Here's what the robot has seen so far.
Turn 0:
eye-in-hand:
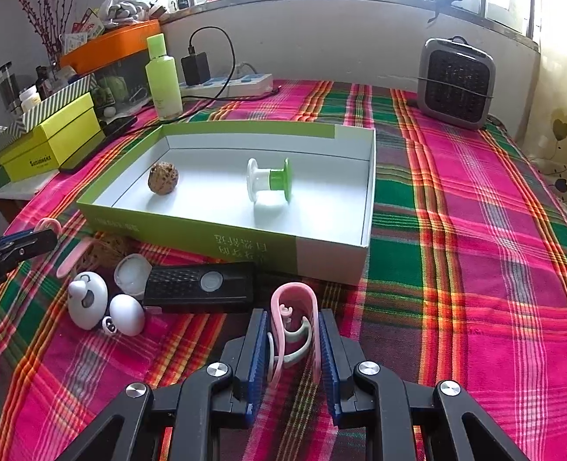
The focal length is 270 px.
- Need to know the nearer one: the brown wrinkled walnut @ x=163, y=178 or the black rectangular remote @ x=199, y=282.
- the black rectangular remote
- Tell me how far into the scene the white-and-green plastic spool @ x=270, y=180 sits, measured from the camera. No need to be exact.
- ~20 centimetres
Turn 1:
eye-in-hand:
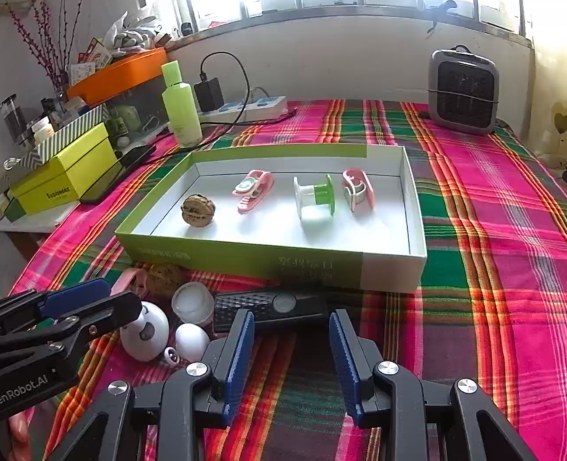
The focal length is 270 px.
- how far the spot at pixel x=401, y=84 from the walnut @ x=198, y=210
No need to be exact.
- ~56 centimetres
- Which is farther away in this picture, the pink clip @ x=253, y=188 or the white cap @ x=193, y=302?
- the pink clip
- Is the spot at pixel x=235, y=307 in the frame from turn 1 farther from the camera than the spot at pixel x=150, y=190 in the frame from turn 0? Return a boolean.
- false
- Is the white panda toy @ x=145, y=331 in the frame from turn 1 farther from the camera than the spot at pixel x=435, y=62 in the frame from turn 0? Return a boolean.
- false
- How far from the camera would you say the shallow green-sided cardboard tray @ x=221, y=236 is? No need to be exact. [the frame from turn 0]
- ~16 centimetres
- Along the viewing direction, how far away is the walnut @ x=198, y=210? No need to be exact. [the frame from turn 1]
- ~23 centimetres
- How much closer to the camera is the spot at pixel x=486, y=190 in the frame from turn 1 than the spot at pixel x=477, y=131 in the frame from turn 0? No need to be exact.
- 10 centimetres
